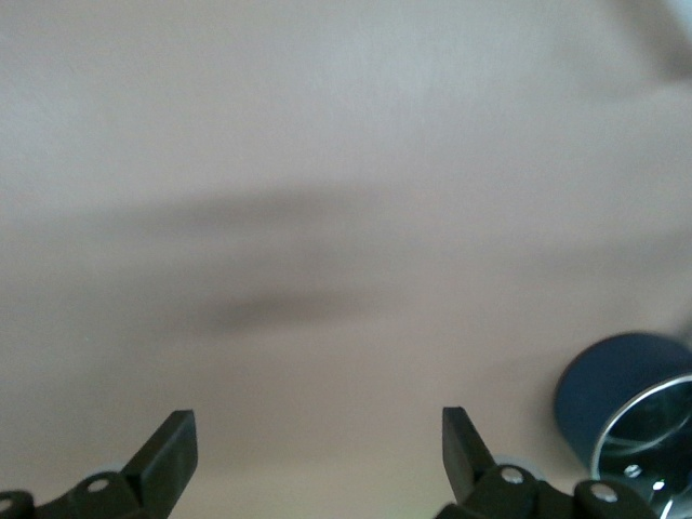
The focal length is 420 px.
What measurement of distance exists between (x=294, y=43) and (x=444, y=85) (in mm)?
132

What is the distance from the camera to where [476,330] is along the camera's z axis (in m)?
0.424

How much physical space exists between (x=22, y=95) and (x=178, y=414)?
1.194 ft

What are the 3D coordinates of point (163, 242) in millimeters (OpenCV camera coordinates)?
(-175, -17, 394)

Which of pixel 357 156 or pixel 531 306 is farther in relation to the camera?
pixel 531 306

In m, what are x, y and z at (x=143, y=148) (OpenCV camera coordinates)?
(-0.182, -0.100, 0.369)

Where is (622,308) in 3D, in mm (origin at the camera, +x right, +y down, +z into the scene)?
(277, 48, 419)

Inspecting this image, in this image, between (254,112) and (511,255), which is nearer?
(254,112)

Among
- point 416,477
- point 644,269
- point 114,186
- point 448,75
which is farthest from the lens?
point 416,477

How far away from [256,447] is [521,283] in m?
0.332

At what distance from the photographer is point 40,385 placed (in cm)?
43.7

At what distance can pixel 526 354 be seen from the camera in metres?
0.432

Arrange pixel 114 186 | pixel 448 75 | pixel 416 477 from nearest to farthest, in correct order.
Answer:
pixel 448 75 → pixel 114 186 → pixel 416 477

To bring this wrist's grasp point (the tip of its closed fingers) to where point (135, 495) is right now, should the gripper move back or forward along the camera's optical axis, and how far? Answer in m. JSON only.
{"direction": "back", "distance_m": 0.055}

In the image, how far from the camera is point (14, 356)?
1.399 feet

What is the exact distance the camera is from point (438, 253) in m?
0.400

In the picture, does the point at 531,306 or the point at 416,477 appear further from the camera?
the point at 416,477

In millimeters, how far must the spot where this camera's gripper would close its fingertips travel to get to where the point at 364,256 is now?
246

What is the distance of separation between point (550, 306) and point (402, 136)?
0.225 metres

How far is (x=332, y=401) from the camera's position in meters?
0.446

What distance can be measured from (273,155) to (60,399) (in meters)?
0.348

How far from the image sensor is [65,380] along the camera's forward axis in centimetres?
43.5

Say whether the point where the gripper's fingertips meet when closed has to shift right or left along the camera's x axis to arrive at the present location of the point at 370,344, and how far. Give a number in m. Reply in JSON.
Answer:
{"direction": "right", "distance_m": 0.033}

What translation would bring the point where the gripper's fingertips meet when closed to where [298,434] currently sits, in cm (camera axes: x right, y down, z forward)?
(-4.4, 13.0, 29.4)

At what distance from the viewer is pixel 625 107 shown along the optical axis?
365mm

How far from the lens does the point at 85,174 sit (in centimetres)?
37.5

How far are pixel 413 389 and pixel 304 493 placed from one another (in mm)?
183
